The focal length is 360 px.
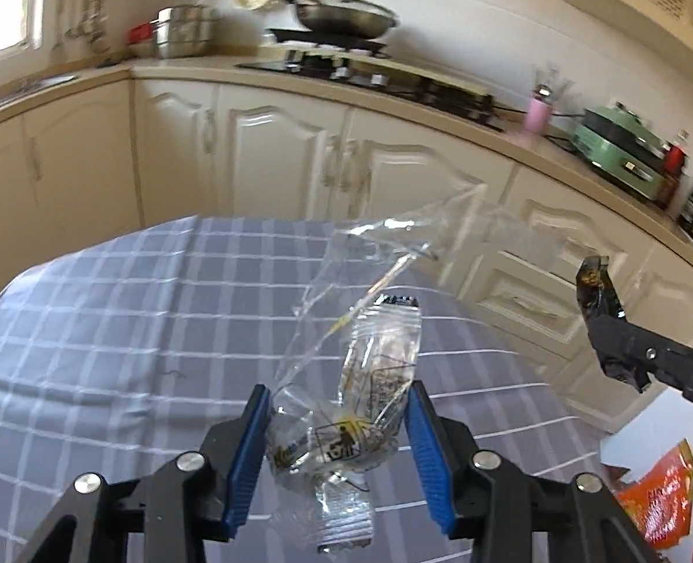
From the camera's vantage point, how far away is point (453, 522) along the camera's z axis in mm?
63

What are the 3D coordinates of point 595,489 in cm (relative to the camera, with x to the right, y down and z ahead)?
(6.1, 4.8, 5.9)

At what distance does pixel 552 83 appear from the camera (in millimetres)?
944

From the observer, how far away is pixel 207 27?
3.725ft

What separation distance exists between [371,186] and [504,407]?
713 millimetres

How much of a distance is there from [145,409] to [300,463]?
15.3cm

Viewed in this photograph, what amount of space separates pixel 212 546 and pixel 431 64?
54.97 inches

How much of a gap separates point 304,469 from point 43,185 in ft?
3.90

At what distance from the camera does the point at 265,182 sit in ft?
3.23

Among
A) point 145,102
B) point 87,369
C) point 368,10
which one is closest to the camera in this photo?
point 87,369

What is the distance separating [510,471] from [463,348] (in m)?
0.22

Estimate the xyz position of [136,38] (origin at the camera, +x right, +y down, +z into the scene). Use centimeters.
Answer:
(-97.3, -117.4, 118.4)

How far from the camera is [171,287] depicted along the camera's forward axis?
11.04 inches

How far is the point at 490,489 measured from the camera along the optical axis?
0.07m

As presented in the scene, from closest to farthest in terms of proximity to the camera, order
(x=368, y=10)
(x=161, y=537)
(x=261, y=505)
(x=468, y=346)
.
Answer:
(x=161, y=537), (x=261, y=505), (x=468, y=346), (x=368, y=10)

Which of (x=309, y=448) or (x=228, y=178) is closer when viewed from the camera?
(x=309, y=448)

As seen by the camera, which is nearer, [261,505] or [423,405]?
[423,405]

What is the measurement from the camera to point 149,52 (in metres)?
1.20

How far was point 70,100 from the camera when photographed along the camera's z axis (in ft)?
2.42

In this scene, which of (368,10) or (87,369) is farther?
(368,10)

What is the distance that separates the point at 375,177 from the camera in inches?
33.64

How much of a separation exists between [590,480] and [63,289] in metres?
0.37

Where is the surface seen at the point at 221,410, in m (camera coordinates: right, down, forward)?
(-0.079, 0.081, 0.206)
